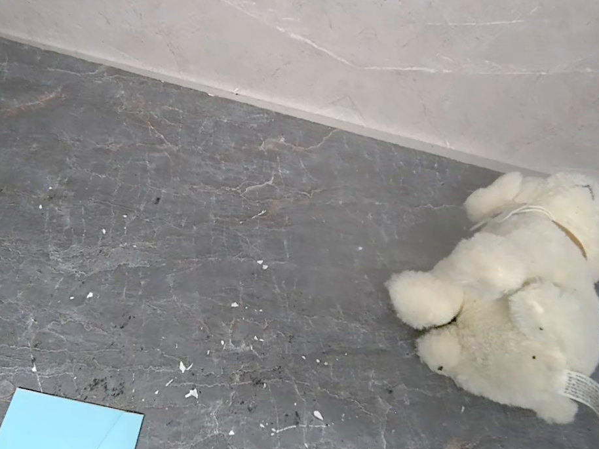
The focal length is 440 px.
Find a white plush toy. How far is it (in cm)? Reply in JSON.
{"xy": [505, 300], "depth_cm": 34.7}
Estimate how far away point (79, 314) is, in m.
0.409
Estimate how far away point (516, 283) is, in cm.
33.0
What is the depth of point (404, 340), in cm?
42.6
